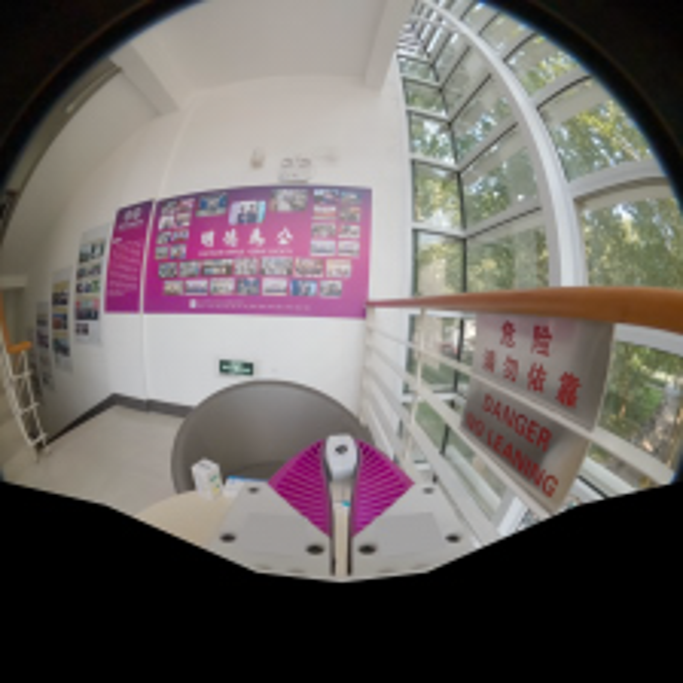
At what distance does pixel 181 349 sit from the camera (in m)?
2.260

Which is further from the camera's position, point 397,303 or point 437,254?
point 437,254

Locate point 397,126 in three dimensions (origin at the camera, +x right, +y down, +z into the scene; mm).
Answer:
(576, -2200, 2024)

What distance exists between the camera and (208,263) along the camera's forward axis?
7.022 feet

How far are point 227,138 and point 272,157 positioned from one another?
0.637m

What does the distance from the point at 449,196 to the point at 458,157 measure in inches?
21.66

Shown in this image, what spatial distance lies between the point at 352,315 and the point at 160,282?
1915 millimetres

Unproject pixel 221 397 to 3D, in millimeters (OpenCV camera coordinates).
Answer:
(-524, 249, 1057)

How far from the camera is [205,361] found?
7.530 feet

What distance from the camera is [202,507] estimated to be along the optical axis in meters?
0.396

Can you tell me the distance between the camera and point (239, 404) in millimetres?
1080

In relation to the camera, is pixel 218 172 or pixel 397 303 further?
pixel 218 172

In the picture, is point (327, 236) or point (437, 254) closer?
point (327, 236)

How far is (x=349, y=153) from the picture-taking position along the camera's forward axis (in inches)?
80.93

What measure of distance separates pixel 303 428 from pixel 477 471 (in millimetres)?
1979

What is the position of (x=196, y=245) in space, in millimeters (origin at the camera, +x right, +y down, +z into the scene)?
(-1348, -882, 2100)

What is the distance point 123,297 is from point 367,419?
2759 mm

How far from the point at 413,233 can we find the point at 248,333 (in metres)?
1.788

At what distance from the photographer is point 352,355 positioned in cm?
234.3

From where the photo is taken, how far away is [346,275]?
7.337ft

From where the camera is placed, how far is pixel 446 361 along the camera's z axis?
78.1 centimetres
